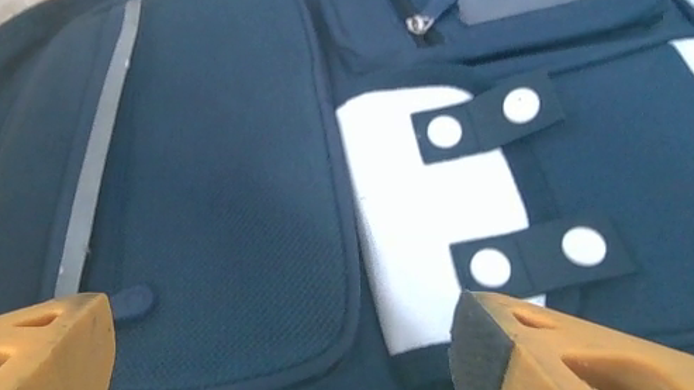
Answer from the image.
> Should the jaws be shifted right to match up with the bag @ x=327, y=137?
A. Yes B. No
A
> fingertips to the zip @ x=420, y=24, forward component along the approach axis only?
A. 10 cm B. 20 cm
B
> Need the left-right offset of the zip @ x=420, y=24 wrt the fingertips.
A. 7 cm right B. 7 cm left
A
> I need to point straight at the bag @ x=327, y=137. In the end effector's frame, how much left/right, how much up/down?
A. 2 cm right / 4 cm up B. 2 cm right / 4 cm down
B
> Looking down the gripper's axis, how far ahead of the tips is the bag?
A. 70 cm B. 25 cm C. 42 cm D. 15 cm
D
